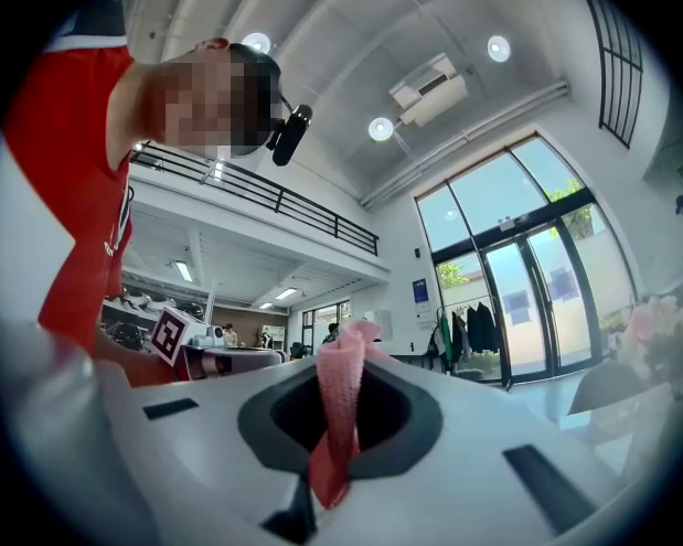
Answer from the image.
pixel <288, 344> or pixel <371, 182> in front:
Pixel <371, 182>
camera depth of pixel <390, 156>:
4.04 meters
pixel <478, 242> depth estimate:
2.52 meters
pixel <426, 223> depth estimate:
3.53 meters
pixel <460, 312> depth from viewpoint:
2.36 meters
